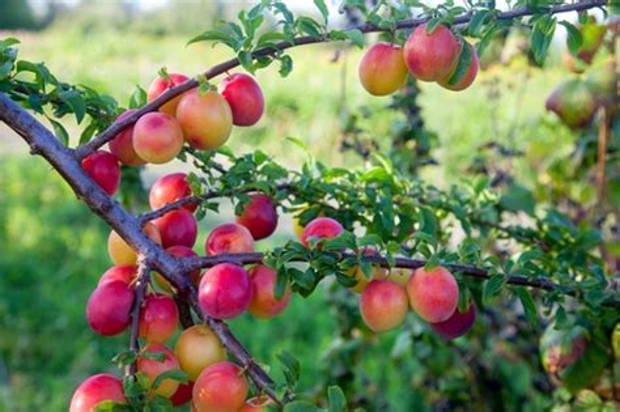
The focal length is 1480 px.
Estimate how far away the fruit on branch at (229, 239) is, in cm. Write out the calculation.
Endpoints: (205, 244), (254, 240)
Actual size ≈ 3.2 cm
Size in the image = √((254 − 205)² + (244 − 240)²) = 49 px
Depth = focal length × actual size ÷ size in the image = 1480 × 3.2 ÷ 49 = 96.7 cm
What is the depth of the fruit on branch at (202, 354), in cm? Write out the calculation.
Endpoints: (179, 365), (218, 338)
Actual size ≈ 2.9 cm
Size in the image = √((218 − 179)² + (365 − 338)²) = 47 px
Depth = focal length × actual size ÷ size in the image = 1480 × 2.9 ÷ 47 = 91.3 cm
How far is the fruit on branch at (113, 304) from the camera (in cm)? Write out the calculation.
Endpoints: (111, 280), (111, 335)
Actual size ≈ 3.4 cm
Size in the image = 335 − 280 = 55 px
Depth = focal length × actual size ÷ size in the image = 1480 × 3.4 ÷ 55 = 91.5 cm
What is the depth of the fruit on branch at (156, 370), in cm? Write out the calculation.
Endpoints: (159, 344), (159, 394)
Actual size ≈ 3.0 cm
Size in the image = 394 − 344 = 50 px
Depth = focal length × actual size ÷ size in the image = 1480 × 3.0 ÷ 50 = 88.8 cm
